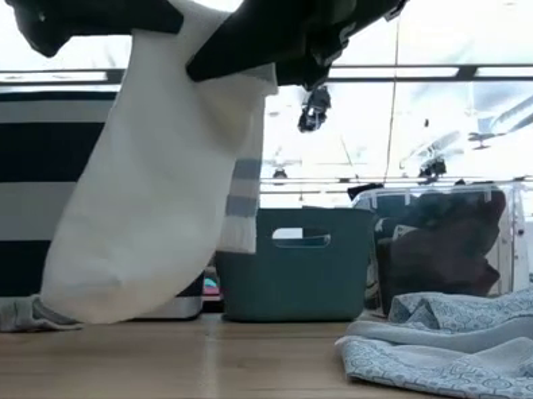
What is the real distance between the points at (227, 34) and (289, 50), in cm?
4.1
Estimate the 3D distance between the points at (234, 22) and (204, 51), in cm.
2.6
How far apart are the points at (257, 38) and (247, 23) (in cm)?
1.1
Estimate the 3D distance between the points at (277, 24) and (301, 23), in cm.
2.4
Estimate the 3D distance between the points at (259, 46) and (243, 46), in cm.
1.1
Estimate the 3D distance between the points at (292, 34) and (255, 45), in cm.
2.5
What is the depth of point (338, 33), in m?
0.28
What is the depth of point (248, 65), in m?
0.28
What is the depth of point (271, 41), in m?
0.26
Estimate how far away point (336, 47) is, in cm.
30.2
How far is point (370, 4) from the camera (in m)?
0.27
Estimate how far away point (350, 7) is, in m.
0.27
